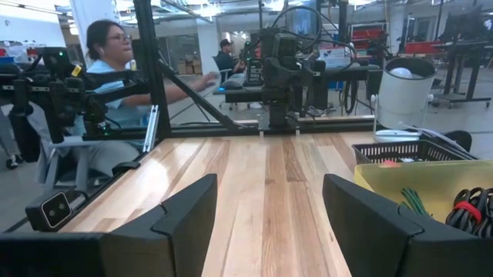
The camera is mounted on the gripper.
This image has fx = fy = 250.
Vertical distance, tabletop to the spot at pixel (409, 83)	153 millimeters
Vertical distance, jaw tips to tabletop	199 millimeters
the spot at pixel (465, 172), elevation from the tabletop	50 millimeters
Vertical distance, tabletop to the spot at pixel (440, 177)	42 millimeters
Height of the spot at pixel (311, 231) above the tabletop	0 millimeters
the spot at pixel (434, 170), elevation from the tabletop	55 millimeters
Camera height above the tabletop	256 millimeters
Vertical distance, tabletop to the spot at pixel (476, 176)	44 millimeters
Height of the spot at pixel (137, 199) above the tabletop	0 millimeters
